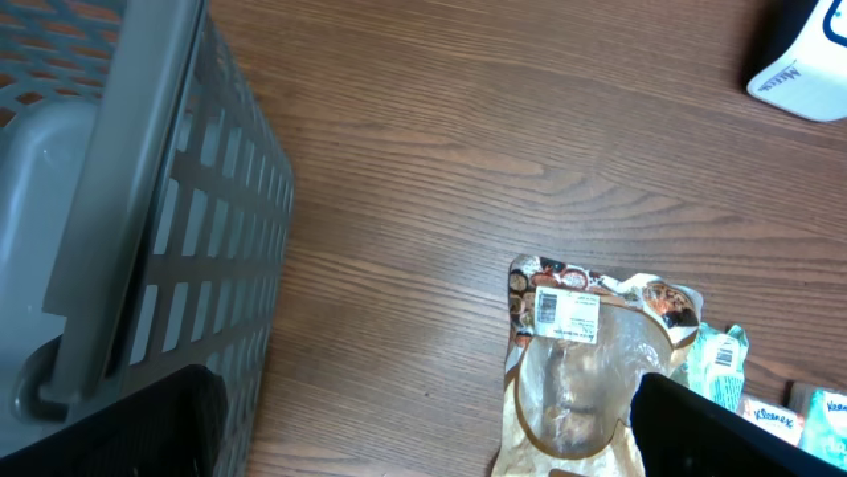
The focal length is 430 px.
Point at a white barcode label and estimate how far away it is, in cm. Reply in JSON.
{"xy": [565, 309], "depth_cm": 34.1}
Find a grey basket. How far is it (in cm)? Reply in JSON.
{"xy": [148, 180], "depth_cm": 10.0}
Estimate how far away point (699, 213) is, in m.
0.386
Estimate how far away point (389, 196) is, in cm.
38.3
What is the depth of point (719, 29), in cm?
40.2
